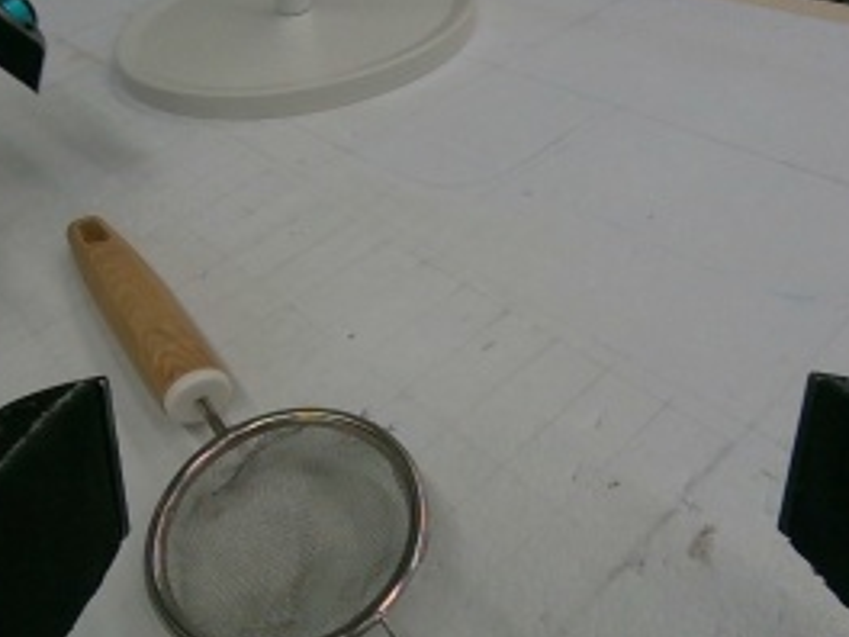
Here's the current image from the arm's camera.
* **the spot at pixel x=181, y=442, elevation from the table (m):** 0.000
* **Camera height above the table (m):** 0.158
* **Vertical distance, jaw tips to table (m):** 0.071
